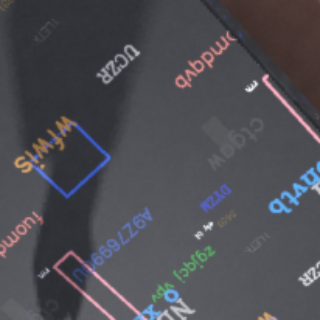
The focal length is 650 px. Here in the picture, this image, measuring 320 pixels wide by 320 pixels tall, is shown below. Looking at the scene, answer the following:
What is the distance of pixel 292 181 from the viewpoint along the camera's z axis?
0.458 ft

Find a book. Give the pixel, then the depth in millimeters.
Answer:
[93, 224], 149 millimeters

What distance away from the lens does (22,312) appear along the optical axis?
158 mm

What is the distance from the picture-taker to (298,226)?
14.3cm

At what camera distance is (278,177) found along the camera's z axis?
0.459ft

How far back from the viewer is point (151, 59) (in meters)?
0.14

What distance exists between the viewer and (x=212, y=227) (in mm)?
145

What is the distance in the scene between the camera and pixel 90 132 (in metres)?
0.14

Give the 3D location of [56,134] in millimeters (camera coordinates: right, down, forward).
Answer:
(-22, -5, 144)

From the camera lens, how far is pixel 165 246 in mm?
148
